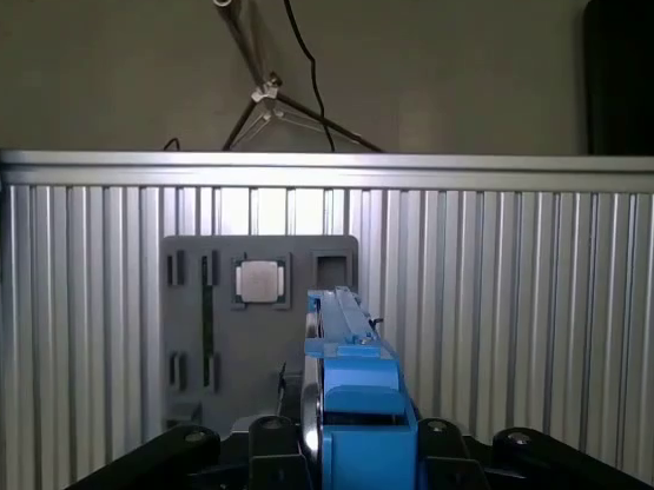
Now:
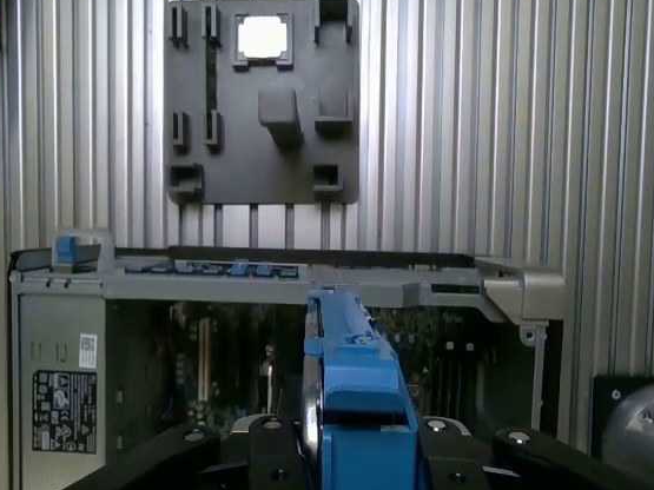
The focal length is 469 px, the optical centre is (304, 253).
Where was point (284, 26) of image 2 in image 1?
[281, 269]
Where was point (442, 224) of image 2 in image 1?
hidden
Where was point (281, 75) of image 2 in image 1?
[278, 315]
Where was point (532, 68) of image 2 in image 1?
[533, 303]
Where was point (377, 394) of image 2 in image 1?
on the gripper
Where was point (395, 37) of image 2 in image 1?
[395, 271]
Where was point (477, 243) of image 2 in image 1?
hidden
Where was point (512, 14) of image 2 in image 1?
[513, 248]
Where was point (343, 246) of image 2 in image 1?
hidden
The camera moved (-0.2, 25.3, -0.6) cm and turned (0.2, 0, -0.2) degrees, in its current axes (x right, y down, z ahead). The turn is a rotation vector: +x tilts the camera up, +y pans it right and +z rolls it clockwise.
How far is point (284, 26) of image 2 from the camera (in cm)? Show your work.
In image 1: (281, 269)
Lens distortion: small
Without the rotation = (281, 269) rotated by (-0.2, 0, 0.2) degrees = (281, 271)
Disparity in y = 271 - 26 = 245 px
Pixels from centre = 271 - 253 = 18 px
Depth = (focal length * move down - pixels from centre * move ahead) / disparity = (469 * 25.3 - 18 * (-0.6)) / 245 = (11865.7 - (-10.8)) / 245 = 11876.5 / 245 = 48.5 cm
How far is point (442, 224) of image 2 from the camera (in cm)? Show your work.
In image 1: hidden, so can't triangulate
Depth by eye ~ 50.2 cm
